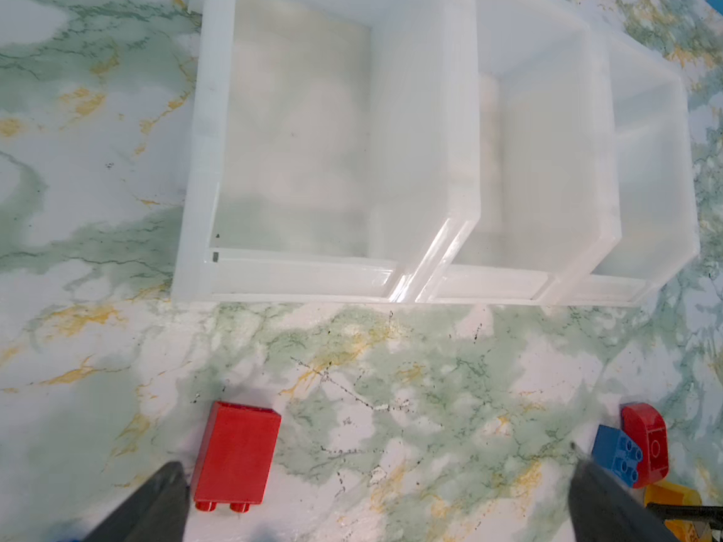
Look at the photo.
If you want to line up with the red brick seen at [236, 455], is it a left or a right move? left
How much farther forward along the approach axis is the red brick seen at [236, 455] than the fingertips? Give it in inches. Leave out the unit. 2.9
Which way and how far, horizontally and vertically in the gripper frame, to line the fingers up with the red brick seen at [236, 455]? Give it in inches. left 2.5, down 3.4
